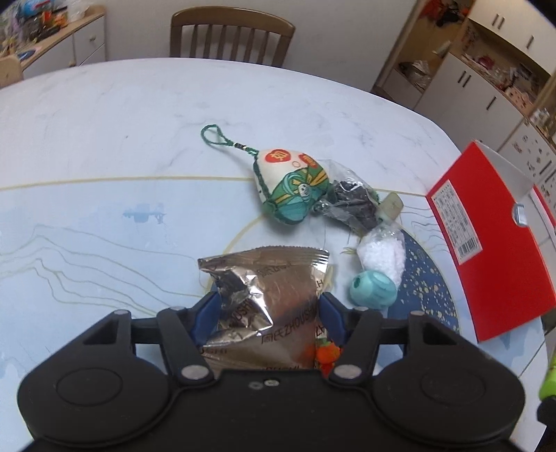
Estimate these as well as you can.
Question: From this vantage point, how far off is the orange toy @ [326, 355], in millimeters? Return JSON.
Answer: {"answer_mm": 141}

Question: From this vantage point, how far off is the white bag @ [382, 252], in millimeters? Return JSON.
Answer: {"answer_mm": 198}

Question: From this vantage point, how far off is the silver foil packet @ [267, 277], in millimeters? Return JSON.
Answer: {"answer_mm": 140}

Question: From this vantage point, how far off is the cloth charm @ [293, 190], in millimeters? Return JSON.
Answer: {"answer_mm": 187}

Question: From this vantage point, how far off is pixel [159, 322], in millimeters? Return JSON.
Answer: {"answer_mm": 86}

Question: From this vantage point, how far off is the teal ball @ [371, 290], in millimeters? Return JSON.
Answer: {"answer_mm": 173}

